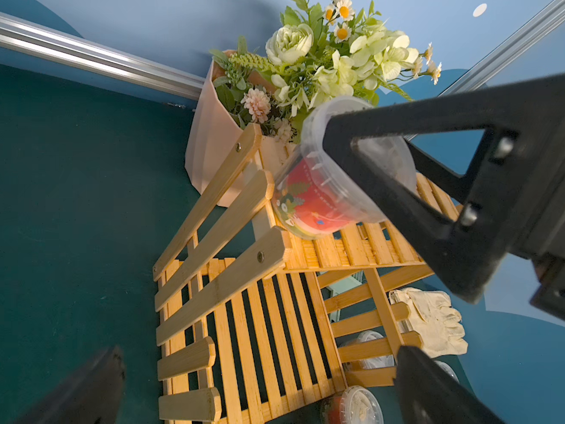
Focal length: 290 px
Operator question: how far should I jog the arm left/right and up/down to center on the red label near column 315, row 200?
Answer:
0.032 metres to the right, then 0.010 metres up
The red label near column 315, row 200 — how far ahead of the fingertips along the approach axis?
Answer:
0.078 metres
